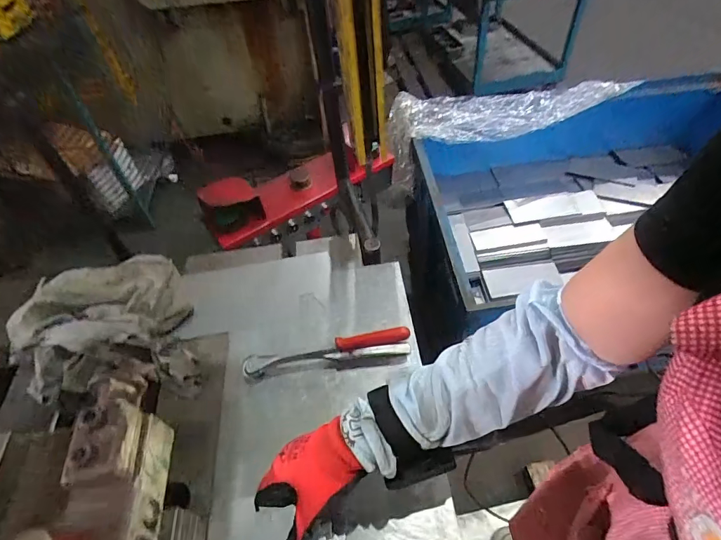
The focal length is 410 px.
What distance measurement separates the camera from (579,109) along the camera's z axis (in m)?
1.554

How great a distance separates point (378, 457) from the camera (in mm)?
348

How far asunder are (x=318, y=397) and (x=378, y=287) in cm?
18.9

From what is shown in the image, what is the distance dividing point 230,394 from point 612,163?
6.038 feet

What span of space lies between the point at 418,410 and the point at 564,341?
0.440 ft

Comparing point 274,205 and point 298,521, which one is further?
point 274,205

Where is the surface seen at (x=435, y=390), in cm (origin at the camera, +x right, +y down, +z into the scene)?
(6.6, 10.5, 35.2)

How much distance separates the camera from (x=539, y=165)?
1.710 m

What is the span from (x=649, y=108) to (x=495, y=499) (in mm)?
1631

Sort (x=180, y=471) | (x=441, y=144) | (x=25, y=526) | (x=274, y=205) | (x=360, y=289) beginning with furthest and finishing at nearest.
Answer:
(x=441, y=144) > (x=274, y=205) > (x=360, y=289) > (x=180, y=471) > (x=25, y=526)

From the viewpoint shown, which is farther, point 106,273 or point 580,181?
point 580,181

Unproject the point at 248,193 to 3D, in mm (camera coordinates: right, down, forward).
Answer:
(-285, -196, 1067)

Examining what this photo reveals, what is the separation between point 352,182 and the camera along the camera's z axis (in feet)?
4.023

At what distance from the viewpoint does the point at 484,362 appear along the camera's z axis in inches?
13.48

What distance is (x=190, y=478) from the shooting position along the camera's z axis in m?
0.471

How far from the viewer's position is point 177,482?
0.474m

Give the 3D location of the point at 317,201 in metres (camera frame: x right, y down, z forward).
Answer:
(-0.121, -0.198, 1.189)

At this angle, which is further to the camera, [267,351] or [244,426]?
[267,351]

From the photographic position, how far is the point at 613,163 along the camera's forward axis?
5.608 feet

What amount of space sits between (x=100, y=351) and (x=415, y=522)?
0.450 m

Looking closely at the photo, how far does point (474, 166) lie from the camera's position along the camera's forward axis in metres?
1.667

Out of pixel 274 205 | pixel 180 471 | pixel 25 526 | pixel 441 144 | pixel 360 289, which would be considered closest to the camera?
pixel 25 526

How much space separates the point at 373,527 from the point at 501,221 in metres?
1.326
